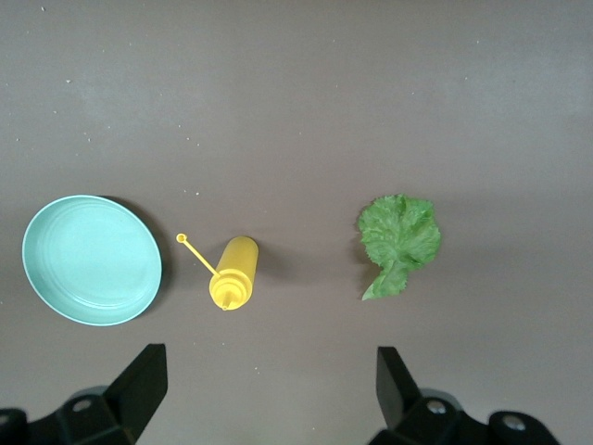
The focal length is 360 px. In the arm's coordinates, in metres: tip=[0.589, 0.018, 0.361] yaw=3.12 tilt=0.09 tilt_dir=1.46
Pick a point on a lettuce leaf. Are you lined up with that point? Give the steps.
Lettuce leaf: pixel (398, 239)
Going straight down, the gripper lands at: (290, 213)
Offset right in the image ≈ 0.155 m
Offset up in the image ≈ -0.037 m
Image right, in the arm's axes = (cos(yaw), sin(yaw)) = (cos(3.12), sin(3.12)) = (-1.000, 0.022)
Image up, in the arm's axes = (-sin(yaw), cos(yaw)) = (-0.022, -1.000)
Move = offset right · image right + offset up · image up = 0.155 · (-1.000, 0.022) + (-0.037) · (-0.022, -1.000) = (-0.154, 0.040) m
Target = tip + move = (0.589, 0.018) + (-0.154, 0.040) = (0.435, 0.058) m
Distance to move = √((-0.154)² + 0.040²) = 0.159 m
Lined up (within 0.02 m)? 0.159 ≥ 0.02, so no
